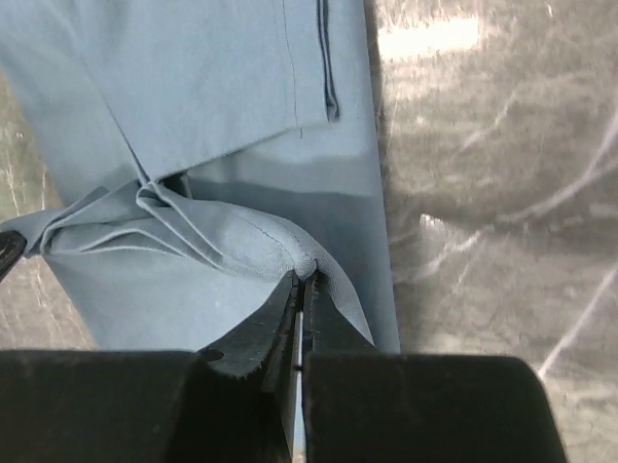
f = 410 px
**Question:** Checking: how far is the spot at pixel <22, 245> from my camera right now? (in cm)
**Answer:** 26.1 cm

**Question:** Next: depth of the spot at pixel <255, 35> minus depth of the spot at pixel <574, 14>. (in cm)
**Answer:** 4.9 cm

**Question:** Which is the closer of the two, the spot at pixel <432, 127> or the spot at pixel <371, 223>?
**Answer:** the spot at pixel <432, 127>

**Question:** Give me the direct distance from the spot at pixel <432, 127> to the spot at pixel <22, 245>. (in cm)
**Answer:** 25.9 cm

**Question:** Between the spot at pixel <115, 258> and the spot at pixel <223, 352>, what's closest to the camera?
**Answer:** the spot at pixel <223, 352>

